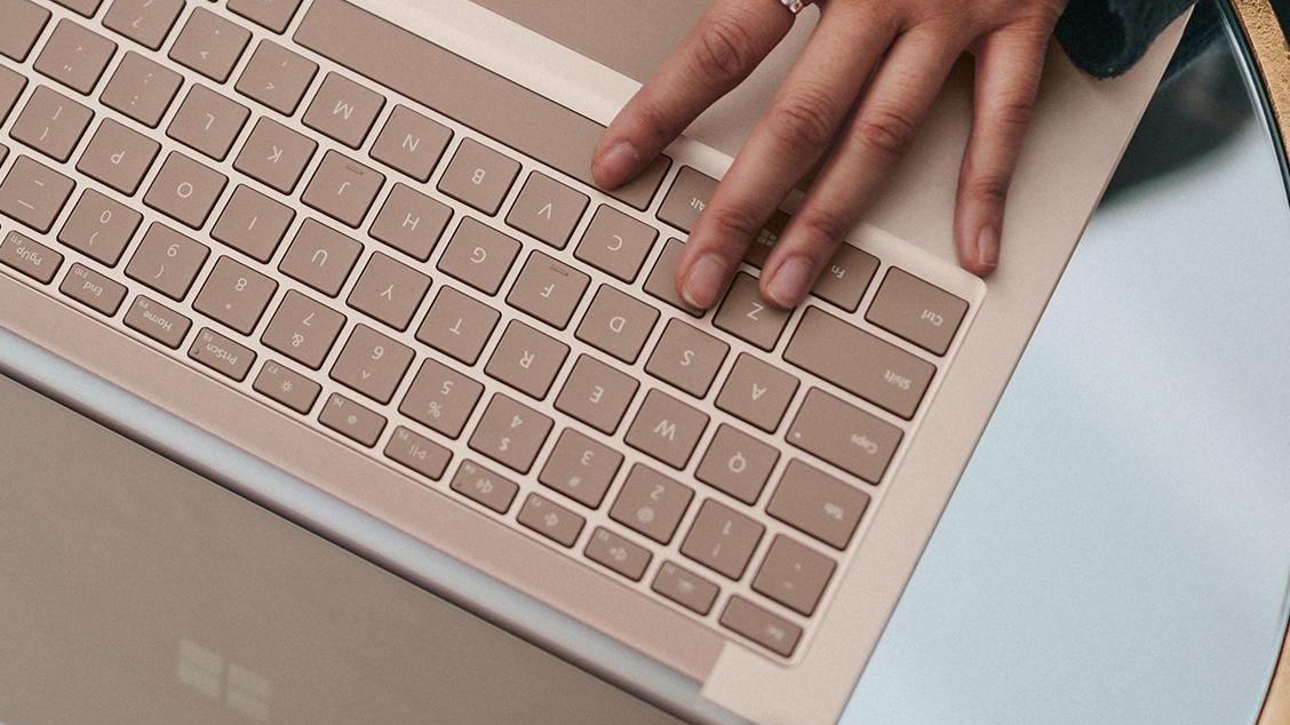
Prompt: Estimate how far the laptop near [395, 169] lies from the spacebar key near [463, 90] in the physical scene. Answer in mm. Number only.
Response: 26

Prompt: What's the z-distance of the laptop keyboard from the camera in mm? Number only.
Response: 646

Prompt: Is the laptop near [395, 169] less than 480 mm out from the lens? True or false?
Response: false

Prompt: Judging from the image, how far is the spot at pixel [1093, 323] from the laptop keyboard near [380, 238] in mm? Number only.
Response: 205

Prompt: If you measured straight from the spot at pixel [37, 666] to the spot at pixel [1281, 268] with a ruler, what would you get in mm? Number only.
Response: 345

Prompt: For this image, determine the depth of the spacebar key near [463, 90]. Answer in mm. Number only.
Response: 654

